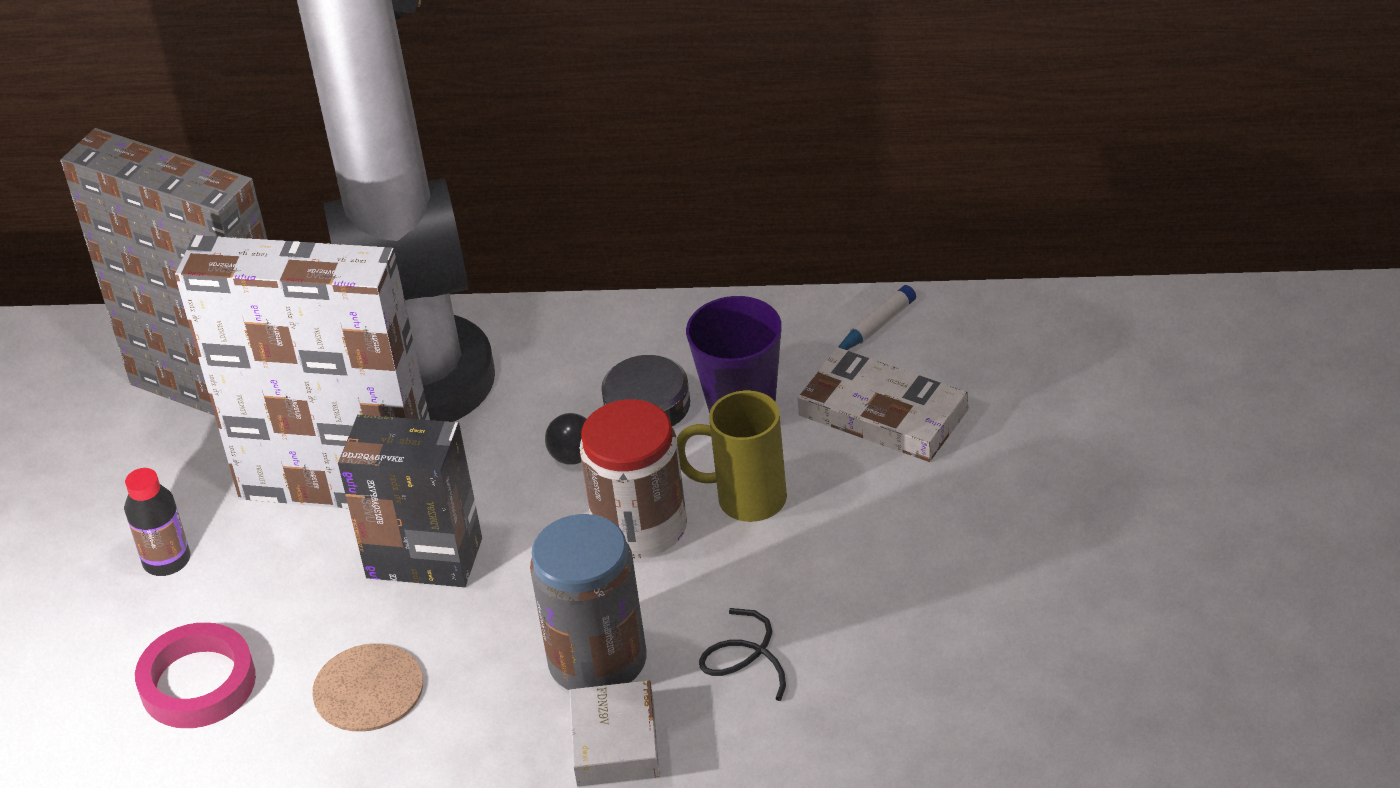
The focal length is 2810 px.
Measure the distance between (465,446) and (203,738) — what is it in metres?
0.412

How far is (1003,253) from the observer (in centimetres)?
317.3

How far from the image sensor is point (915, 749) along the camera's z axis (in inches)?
95.73

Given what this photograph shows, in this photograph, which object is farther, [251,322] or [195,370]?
[195,370]

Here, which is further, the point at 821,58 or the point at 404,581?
the point at 821,58

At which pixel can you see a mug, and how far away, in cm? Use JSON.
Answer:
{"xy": [743, 455], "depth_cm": 258.3}

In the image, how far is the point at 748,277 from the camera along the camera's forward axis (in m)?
3.219

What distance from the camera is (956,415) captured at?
2702mm

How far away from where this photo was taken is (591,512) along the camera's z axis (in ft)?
8.564

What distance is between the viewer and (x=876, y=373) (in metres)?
2.737

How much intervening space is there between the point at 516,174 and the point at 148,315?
0.534 m

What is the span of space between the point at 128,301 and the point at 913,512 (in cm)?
79.6

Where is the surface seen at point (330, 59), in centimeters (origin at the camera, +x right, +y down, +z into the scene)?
(-33.2, -30.0, 252.4)

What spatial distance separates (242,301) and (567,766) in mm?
510

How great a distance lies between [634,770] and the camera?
95.40 inches

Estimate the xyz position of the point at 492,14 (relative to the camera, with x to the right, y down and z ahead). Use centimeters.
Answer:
(-22.0, -40.2, 298.0)

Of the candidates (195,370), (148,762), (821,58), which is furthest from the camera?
(821,58)

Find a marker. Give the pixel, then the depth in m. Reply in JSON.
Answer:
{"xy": [879, 317], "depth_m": 2.809}

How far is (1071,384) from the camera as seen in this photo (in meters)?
2.741
